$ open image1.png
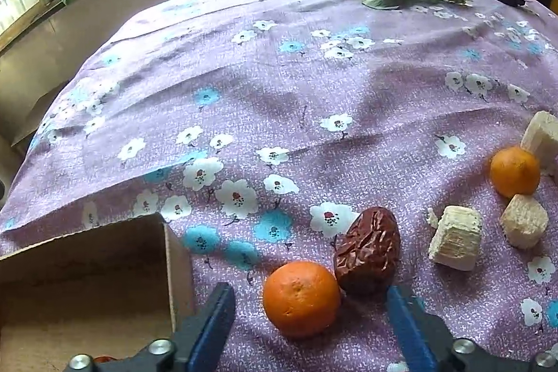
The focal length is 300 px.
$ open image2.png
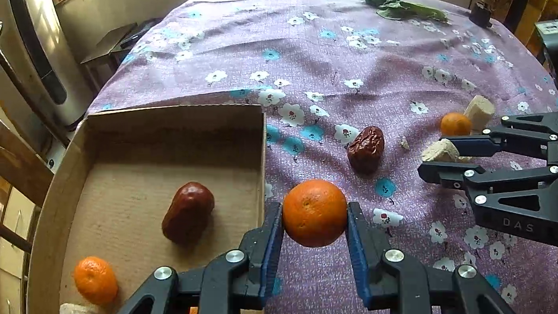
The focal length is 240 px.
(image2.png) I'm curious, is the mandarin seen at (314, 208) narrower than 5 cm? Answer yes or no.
Yes.
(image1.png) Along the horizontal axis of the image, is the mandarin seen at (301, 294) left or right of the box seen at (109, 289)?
Right.
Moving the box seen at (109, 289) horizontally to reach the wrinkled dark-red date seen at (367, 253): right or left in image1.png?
Right.
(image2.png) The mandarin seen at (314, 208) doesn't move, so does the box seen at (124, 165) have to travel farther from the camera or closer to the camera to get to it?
Closer.
